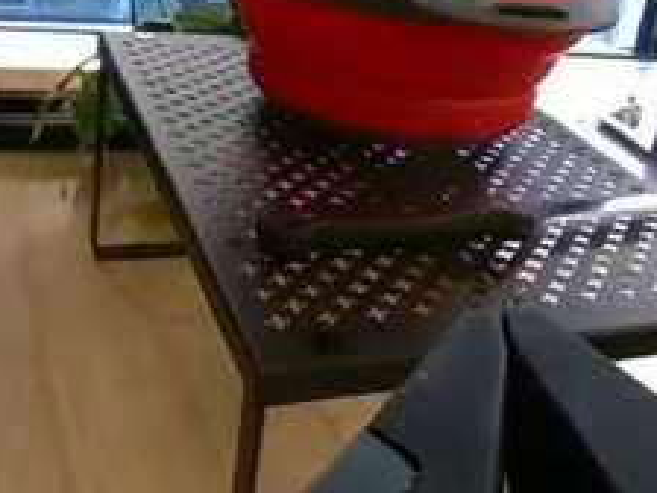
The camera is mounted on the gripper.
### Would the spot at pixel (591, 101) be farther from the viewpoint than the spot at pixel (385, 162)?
yes

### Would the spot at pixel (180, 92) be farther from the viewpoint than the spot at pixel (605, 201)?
yes

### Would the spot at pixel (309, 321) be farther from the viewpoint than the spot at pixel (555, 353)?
yes

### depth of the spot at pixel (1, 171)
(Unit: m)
~0.671 metres

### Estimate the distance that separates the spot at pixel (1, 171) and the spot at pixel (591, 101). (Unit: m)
~3.364 metres

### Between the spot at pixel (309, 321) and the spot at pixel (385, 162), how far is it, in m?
~0.137 metres

